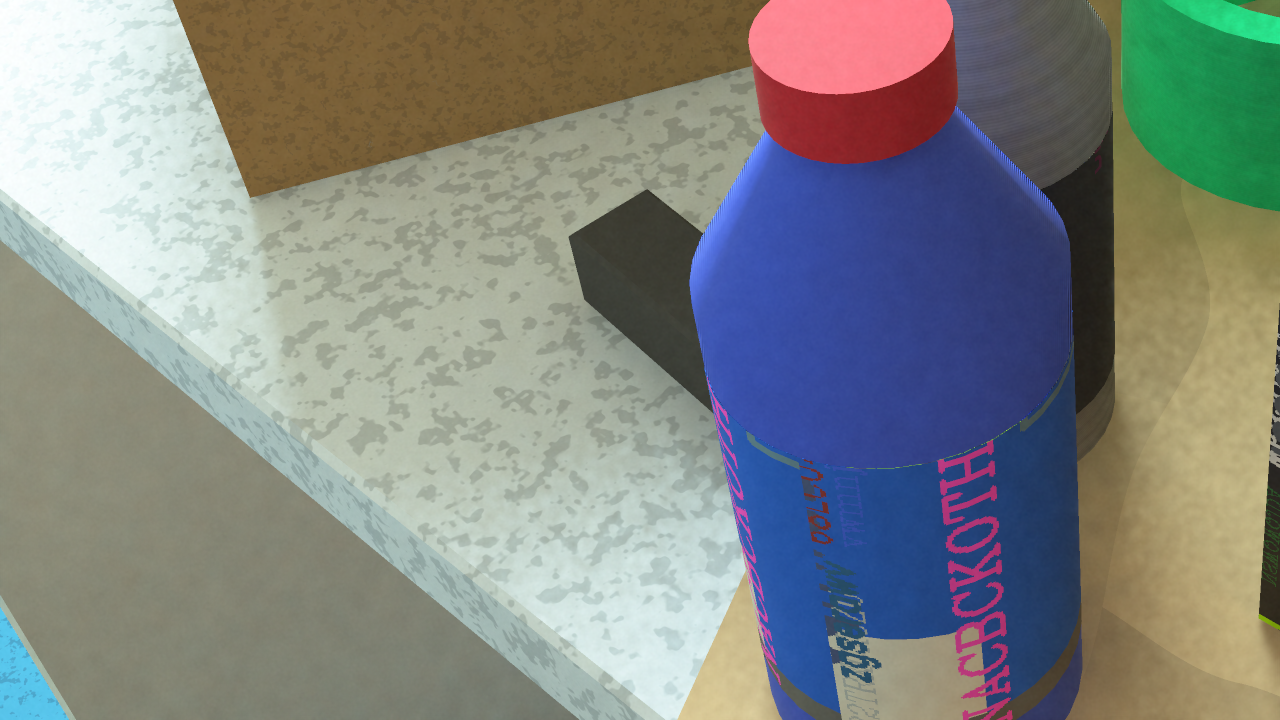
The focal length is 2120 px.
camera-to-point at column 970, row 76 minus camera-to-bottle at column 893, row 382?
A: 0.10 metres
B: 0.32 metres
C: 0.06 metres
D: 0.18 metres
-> C
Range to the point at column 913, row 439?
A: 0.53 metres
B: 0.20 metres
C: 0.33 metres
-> C
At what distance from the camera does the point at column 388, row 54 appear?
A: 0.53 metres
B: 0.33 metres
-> A
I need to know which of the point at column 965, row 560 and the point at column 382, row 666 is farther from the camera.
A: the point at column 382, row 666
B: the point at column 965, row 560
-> A
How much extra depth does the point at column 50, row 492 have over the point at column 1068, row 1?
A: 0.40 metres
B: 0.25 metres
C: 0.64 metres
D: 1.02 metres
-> C
